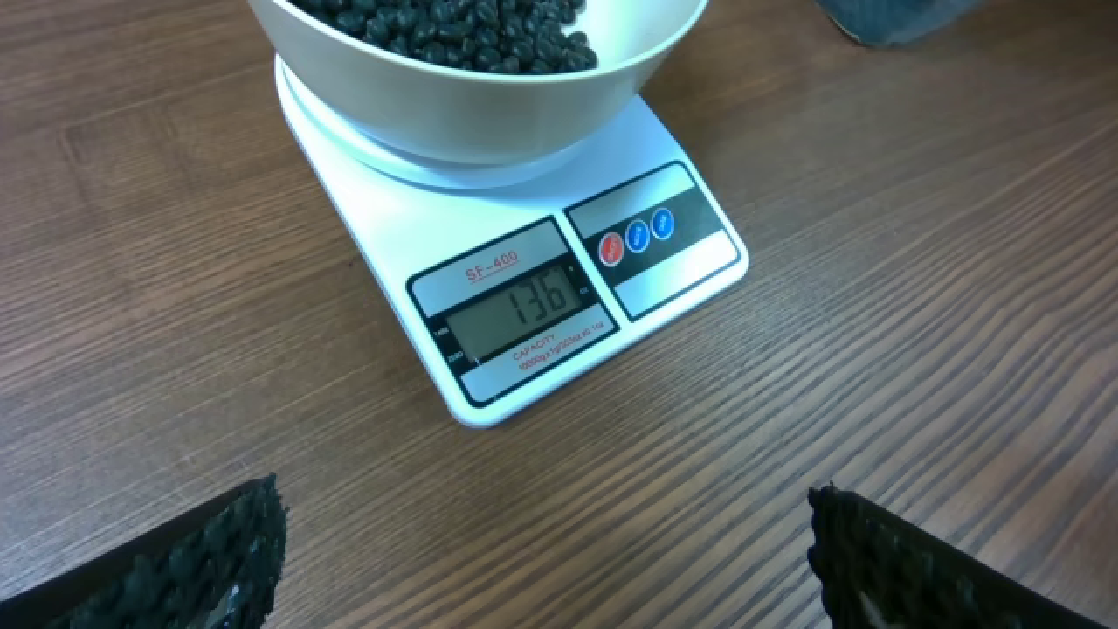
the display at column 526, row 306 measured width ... 0.02 metres
